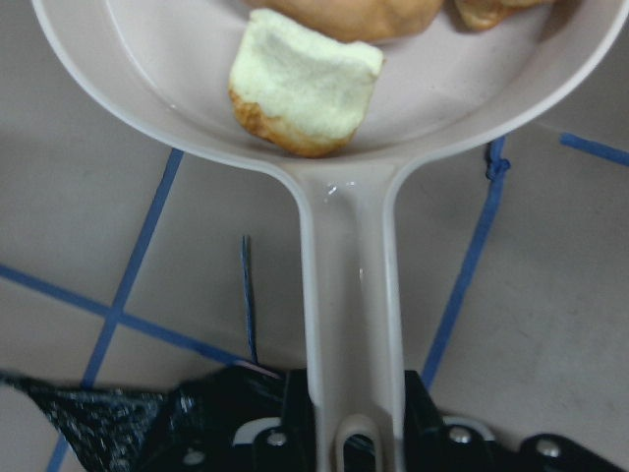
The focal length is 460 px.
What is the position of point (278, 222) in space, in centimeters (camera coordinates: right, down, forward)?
(-2.9, -1.1, 34.6)

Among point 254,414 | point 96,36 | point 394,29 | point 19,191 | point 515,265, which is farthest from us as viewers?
point 19,191

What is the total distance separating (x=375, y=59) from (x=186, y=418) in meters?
0.269

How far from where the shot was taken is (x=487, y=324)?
1.086 feet

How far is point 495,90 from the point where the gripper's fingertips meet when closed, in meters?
0.137

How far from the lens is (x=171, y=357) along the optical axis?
1.126ft

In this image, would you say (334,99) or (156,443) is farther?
(156,443)

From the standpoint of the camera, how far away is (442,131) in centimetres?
18.5

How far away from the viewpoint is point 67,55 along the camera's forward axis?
154 millimetres

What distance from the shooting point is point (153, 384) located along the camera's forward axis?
0.343 metres

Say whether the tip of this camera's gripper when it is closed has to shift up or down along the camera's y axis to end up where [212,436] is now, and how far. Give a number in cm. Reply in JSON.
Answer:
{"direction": "down", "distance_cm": 6.4}

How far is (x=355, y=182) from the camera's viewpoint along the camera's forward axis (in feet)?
0.494

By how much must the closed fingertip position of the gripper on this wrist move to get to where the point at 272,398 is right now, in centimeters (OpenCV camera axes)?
(-4.3, 5.3, 15.4)

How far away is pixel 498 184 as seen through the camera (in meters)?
0.337

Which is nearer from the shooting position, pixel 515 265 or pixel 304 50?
pixel 304 50

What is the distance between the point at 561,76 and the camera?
6.19 inches

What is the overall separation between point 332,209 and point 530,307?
0.241m

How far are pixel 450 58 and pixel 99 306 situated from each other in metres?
0.300

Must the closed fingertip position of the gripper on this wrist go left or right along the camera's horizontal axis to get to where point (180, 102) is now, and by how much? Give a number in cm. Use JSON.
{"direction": "left", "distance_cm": 7.3}

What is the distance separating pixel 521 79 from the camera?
0.181 m

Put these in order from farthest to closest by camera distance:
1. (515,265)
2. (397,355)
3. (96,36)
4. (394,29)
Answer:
1. (515,265)
2. (394,29)
3. (96,36)
4. (397,355)

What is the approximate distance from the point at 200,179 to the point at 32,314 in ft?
0.546

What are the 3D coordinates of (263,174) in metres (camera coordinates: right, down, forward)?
(-0.041, -0.048, 0.349)

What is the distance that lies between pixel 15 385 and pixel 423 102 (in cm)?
35.9

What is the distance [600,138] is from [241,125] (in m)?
0.275

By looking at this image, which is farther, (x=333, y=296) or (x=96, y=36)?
(x=96, y=36)

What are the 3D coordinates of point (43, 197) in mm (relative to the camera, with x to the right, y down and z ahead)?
(-216, -32, 359)
